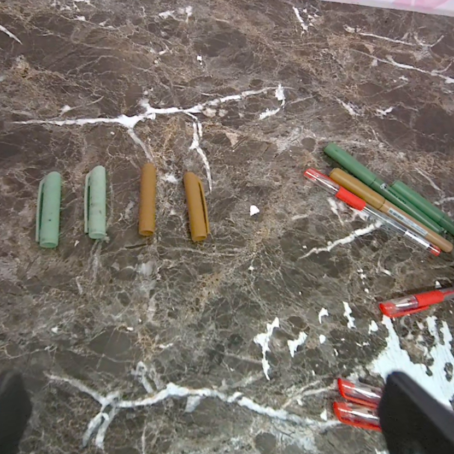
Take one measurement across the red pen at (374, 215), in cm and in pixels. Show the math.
Actual size ≈ 15.2 cm
Endpoints: (305, 171), (437, 255)
Size in the image = sqrt((437 - 305)^2 + (255 - 171)^2) = 156 px
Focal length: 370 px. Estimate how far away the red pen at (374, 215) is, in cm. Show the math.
Distance = focal length * actual size / size in the image = 370 * 15.2 / 156 = 36.1 cm
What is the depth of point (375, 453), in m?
0.28
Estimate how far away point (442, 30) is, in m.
0.54
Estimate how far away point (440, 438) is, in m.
0.07
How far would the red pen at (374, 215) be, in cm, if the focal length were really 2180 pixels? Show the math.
Distance = focal length * actual size / size in the image = 2180 * 15.2 / 156 = 212.4 cm
